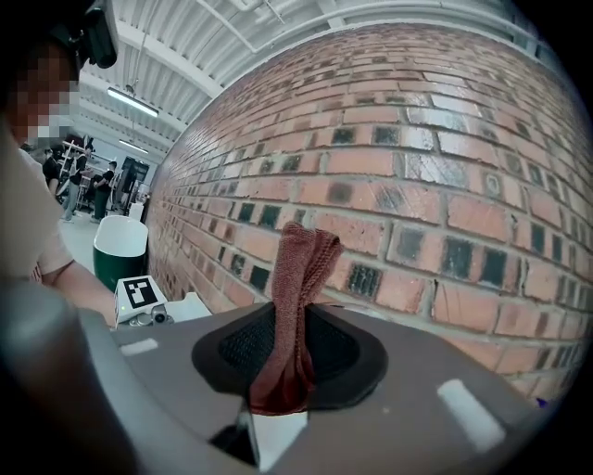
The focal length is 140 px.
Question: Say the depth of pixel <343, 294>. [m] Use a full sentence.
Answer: Pixel <343, 294> lies at roughly 0.186m from the camera.

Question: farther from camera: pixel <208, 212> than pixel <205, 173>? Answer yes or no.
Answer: no

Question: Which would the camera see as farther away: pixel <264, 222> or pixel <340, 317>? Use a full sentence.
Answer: Comparing how far pixel <264, 222> and pixel <340, 317> are from the camera, the farther is pixel <264, 222>.

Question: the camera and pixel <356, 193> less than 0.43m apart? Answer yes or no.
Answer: yes

